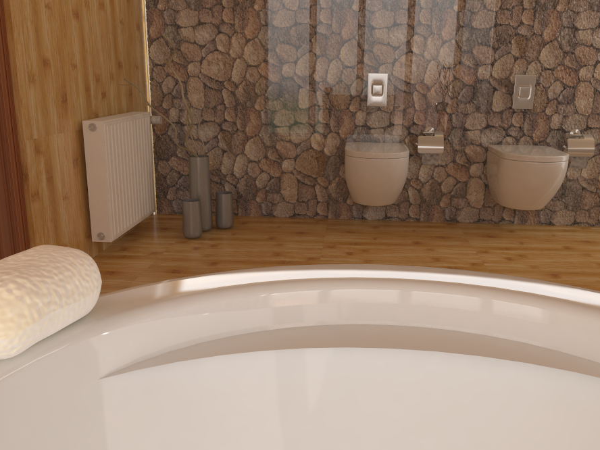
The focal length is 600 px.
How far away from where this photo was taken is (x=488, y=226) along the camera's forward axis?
378 centimetres

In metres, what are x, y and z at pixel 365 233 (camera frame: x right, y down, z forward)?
(0.40, 0.05, 3.60)

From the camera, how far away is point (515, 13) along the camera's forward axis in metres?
3.51

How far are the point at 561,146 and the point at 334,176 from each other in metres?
1.41

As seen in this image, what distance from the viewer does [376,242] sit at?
342cm

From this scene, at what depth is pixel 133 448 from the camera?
645mm

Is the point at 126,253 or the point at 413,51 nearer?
the point at 126,253

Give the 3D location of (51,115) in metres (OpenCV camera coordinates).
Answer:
(-1.09, -0.48, 2.63)

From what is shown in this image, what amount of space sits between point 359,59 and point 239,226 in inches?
49.8

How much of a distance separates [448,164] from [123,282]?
2115 millimetres

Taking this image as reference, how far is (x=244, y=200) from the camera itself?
12.9 ft

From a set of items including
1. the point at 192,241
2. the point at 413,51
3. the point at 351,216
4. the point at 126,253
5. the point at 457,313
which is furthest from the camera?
the point at 351,216

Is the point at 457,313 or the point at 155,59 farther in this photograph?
the point at 155,59

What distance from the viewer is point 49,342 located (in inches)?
22.4

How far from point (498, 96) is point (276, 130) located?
4.52ft

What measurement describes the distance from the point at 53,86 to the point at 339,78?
172cm

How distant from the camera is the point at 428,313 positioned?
727 mm

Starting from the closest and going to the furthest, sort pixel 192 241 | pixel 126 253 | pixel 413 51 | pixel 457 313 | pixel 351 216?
1. pixel 457 313
2. pixel 126 253
3. pixel 192 241
4. pixel 413 51
5. pixel 351 216

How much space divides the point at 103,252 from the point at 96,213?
0.94 feet

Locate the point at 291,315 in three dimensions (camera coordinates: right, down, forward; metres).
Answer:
(-0.01, 0.11, 0.72)

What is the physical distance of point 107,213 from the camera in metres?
2.98

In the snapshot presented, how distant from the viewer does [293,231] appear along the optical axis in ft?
11.9

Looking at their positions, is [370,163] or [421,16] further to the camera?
[421,16]
